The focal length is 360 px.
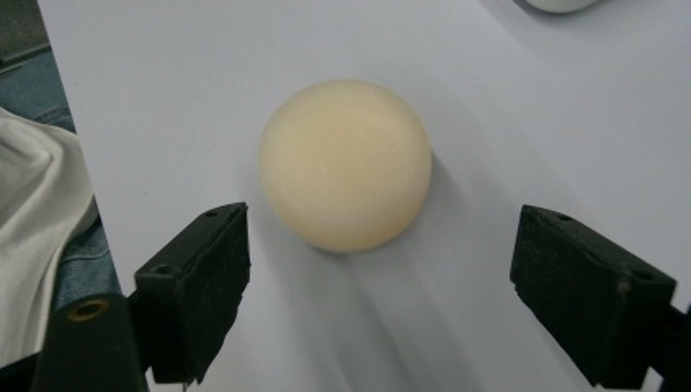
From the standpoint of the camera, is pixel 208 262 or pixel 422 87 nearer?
pixel 208 262

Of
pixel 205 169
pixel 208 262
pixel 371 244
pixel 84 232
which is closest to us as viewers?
pixel 208 262

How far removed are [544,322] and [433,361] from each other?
60mm

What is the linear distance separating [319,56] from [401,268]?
4.60 inches

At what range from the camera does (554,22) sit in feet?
0.61

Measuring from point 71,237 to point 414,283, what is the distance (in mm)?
249

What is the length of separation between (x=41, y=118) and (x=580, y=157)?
1.300 ft

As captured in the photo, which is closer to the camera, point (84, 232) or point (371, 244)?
point (371, 244)

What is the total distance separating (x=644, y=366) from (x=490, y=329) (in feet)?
0.23

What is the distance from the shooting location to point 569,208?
14.9cm

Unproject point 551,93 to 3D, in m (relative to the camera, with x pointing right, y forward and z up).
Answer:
(0.099, 0.170, 0.049)

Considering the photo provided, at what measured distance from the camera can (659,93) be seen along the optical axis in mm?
167

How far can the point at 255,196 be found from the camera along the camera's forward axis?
159mm

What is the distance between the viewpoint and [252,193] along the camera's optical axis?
159 millimetres

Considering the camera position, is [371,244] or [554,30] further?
[554,30]

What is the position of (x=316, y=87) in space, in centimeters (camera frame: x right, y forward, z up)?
(-1.2, 13.9, 4.3)

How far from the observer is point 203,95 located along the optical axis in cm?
18.1

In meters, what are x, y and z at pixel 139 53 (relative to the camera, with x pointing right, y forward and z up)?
(-0.113, 0.193, 0.079)

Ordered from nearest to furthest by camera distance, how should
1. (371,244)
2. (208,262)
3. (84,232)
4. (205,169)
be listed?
(208,262) → (371,244) → (205,169) → (84,232)

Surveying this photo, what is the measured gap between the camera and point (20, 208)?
246mm

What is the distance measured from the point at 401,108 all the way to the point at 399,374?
0.322 ft

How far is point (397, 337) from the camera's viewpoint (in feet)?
0.44

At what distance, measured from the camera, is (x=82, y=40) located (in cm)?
19.8
